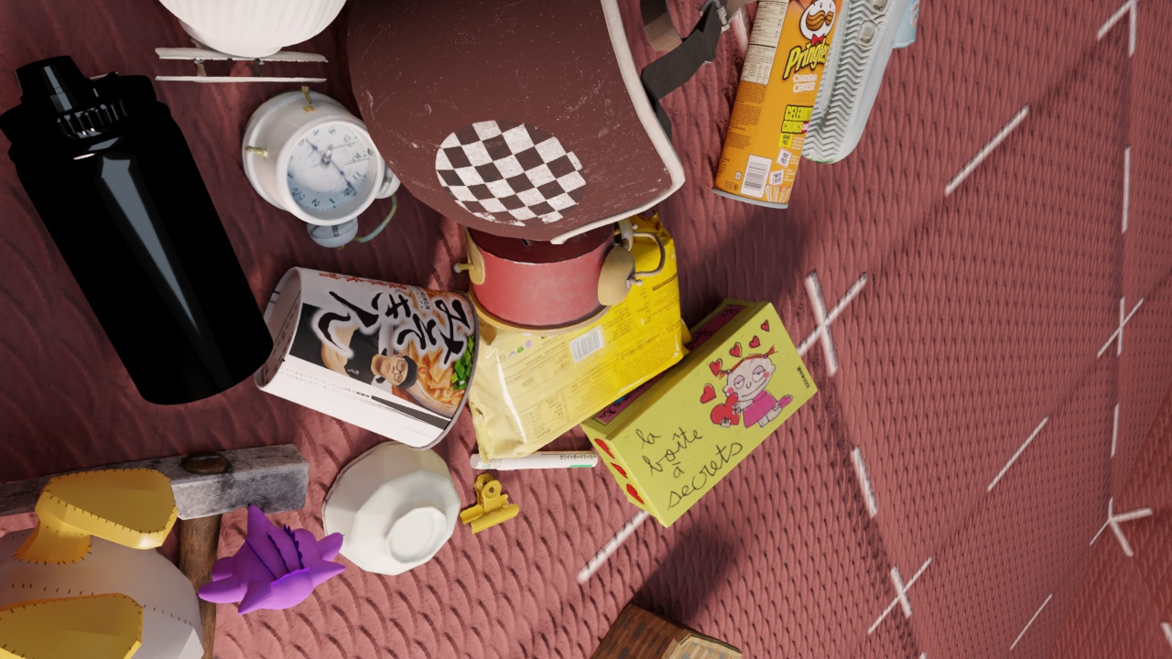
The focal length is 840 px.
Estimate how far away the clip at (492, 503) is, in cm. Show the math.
Opposite edges: (478, 475), (512, 518)
Actual span parallel to the image plane ≈ 5.1 cm
Apparent span = √((512 - 478)² + (518 - 475)²) = 55 px
Depth = focal length · actual span / apparent span = 840 · 5.1 / 55 = 77.9 cm
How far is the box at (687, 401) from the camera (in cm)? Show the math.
Opposite edges: (617, 482), (789, 334)
Actual span parallel to the image plane ≈ 23.0 cm
Apparent span = √((789 - 617)² + (482 - 334)²) = 227 px
Depth = focal length · actual span / apparent span = 840 · 23.0 / 227 = 85.1 cm
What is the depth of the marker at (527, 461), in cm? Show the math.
Opposite edges: (469, 462), (598, 458)
Actual span parallel to the image plane ≈ 12.4 cm
Apparent span = √((598 - 469)² + (462 - 458)²) = 129 px
Depth = focal length · actual span / apparent span = 840 · 12.4 / 129 = 80.7 cm
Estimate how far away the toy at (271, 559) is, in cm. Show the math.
Opposite edges: (199, 596), (342, 536)
Actual span parallel to the image plane ≈ 10.9 cm
Apparent span = √((342 - 199)² + (596 - 536)²) = 155 px
Depth = focal length · actual span / apparent span = 840 · 10.9 / 155 = 59.1 cm
